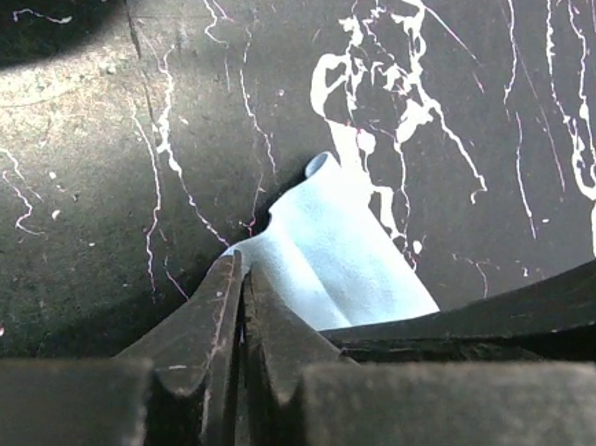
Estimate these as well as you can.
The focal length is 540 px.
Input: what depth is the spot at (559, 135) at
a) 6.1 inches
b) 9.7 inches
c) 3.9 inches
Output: b) 9.7 inches
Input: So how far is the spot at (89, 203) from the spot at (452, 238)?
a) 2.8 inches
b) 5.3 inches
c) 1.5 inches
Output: b) 5.3 inches
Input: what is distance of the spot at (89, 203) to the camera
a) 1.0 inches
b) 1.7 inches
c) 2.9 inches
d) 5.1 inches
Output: d) 5.1 inches
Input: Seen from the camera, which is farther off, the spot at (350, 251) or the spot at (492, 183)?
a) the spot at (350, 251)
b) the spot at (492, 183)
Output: b) the spot at (492, 183)
